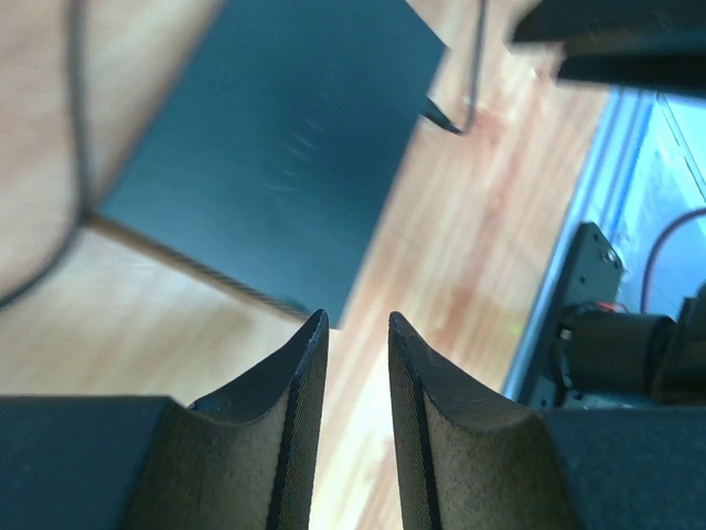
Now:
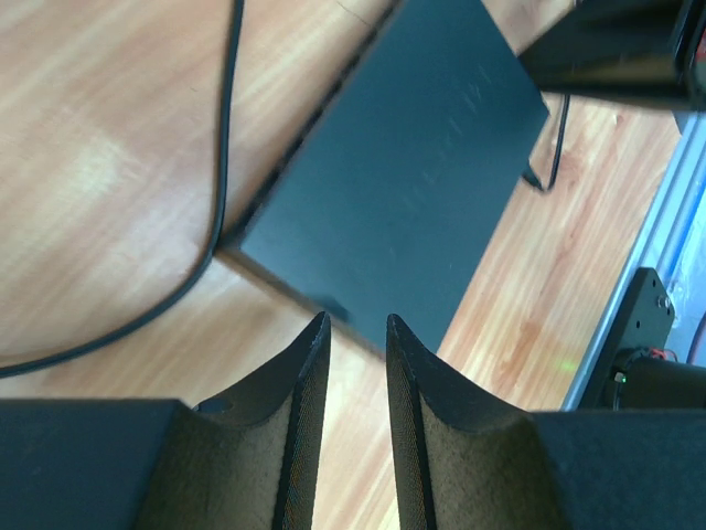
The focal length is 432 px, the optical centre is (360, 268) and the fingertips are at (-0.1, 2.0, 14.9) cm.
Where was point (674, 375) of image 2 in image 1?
[627, 328]
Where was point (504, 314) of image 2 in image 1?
[430, 279]
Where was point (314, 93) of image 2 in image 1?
[178, 62]
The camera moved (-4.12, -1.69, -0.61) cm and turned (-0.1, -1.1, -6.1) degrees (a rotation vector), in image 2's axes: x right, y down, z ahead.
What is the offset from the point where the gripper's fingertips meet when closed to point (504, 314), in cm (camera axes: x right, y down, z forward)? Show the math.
In image 1: (430, 279)
Lens distortion: small
With the camera's turn undone = (430, 279) rotated by (0.1, 1.1, 6.1) degrees = (437, 286)
Shift in x = 437 - 504 = -67 px
Pixels from centre = 437 - 360 = 77 px
Depth = (focal length * move right - pixels from centre * move ahead) / shift = (432 * (-4.12) - 77 * (-0.61)) / (-67) = (-1779.84 - (-46.97)) / (-67) = -1732.87 / (-67) = 25.9 cm
Right of the camera = (x - centre x) * depth / focal length = (504 - 360) * 25.9 / 432 = 8.6 cm
Down from the camera = (y - centre y) * depth / focal length = (314 - 268) * 25.9 / 432 = 2.8 cm
Offset = (right, down, depth) - fingertips = (8.6, 2.8, 25.9) - (-0.1, 2.0, 14.9) = (8.7, 0.8, 11.0) cm
Would the fingertips close on that exact spot? no
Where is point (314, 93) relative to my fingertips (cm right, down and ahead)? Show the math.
In image 1: (178, 62)
Lens distortion: small
With the camera's turn undone = (178, 62) rotated by (0.1, 1.1, 6.1) degrees = (210, 45)
Shift in x = 210 - 314 = -104 px
Pixels from centre = 210 - 360 = -150 px
Depth = (focal length * move right - pixels from centre * move ahead) / shift = (432 * (-4.12) - (-150) * (-0.61)) / (-104) = (-1779.84 - 91.5) / (-104) = -1871.34 / (-104) = 18.0 cm
Right of the camera = (x - centre x) * depth / focal length = (314 - 360) * 18.0 / 432 = -1.9 cm
Down from the camera = (y - centre y) * depth / focal length = (93 - 268) * 18.0 / 432 = -7.3 cm
Offset = (right, down, depth) - fingertips = (-1.9, -7.3, 18.0) - (-0.1, 2.0, 14.9) = (-1.8, -9.3, 3.1) cm
Would the fingertips close on that exact spot? no
